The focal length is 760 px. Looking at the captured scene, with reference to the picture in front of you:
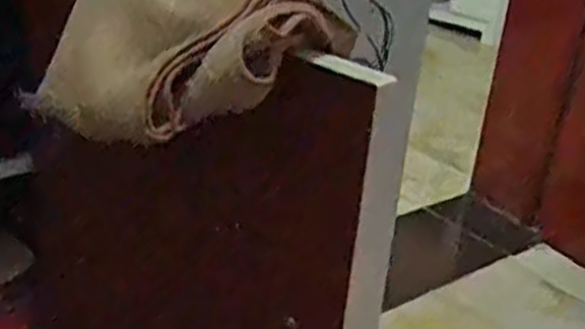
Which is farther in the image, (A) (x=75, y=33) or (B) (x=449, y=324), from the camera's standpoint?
(B) (x=449, y=324)

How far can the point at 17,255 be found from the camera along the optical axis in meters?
0.61

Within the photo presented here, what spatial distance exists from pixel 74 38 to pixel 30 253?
0.27m

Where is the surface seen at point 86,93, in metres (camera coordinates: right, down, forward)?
(-0.102, -0.035, 0.377)

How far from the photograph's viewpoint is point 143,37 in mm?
370

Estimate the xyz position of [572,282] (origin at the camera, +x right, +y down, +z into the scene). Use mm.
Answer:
(683, 289, 1893)

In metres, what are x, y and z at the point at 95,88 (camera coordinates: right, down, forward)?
(-0.097, -0.037, 0.375)

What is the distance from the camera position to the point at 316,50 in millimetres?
357

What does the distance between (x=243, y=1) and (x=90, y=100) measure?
91mm

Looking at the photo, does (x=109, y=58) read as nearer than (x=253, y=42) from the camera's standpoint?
No

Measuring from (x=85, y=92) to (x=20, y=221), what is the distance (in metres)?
0.26

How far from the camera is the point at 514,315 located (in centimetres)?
171.0

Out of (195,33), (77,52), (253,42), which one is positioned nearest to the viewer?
(253,42)

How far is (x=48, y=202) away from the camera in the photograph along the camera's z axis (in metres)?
0.59

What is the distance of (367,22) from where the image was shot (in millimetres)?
722

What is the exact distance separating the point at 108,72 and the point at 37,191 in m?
0.25

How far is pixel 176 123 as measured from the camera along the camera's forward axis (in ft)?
1.10

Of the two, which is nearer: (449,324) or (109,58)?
(109,58)

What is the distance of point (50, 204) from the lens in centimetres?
59.1

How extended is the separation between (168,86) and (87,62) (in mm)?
77

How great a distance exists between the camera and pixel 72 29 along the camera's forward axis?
40.3 centimetres

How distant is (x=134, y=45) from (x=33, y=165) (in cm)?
24.8

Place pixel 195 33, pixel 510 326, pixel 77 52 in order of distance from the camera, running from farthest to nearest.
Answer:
pixel 510 326
pixel 77 52
pixel 195 33
